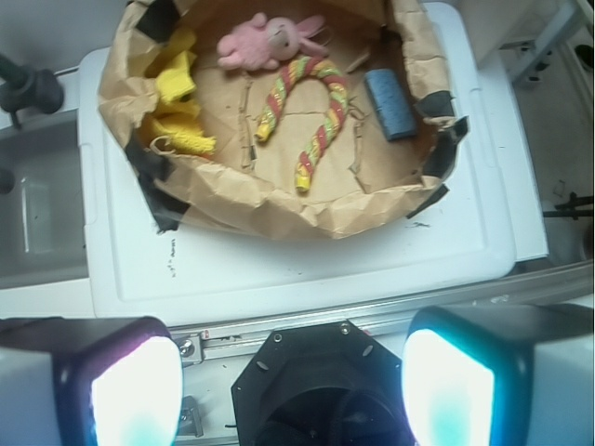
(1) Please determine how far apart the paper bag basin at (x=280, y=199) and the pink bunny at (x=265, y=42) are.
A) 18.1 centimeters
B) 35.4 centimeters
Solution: A)
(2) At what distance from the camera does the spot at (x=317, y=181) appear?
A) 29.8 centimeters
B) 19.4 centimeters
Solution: A)
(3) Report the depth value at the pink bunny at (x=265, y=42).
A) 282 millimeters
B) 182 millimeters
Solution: A)
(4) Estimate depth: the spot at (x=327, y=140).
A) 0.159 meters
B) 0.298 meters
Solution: B)
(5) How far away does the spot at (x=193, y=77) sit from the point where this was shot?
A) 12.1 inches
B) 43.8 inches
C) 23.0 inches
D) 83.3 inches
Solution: A)
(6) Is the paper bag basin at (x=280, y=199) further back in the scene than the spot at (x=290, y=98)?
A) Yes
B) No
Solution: B)
